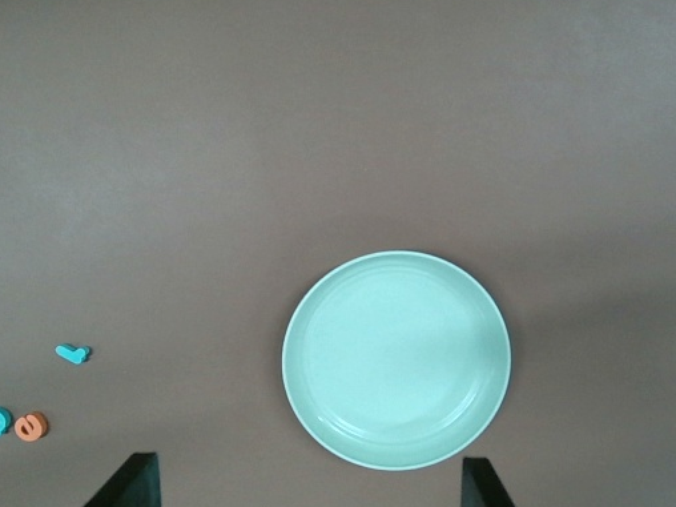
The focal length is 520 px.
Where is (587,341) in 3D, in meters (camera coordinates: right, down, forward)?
(0.226, 0.080, 0.456)

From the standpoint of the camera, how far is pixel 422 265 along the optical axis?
44.1cm

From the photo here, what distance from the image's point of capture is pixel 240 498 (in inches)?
19.10

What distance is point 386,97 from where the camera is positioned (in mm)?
439

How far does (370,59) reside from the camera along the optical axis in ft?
1.430

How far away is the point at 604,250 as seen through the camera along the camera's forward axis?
44.6 centimetres

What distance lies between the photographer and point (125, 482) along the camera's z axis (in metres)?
0.128

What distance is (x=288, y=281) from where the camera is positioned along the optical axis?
459 millimetres

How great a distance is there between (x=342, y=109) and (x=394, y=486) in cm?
34.9

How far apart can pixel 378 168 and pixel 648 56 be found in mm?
242

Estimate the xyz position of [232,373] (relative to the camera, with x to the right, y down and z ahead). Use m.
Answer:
(-0.097, 0.110, 0.471)

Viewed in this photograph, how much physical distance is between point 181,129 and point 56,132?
0.109 meters

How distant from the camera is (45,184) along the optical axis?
0.457 metres

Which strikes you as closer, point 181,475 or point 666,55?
point 666,55

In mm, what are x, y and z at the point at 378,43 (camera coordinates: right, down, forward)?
(34, -174, 434)

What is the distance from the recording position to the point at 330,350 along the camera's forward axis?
0.459m

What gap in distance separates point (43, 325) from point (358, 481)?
327 mm

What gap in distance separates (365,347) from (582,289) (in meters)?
0.200

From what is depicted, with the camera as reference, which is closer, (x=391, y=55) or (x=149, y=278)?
(x=391, y=55)

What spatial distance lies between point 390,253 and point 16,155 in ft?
1.099
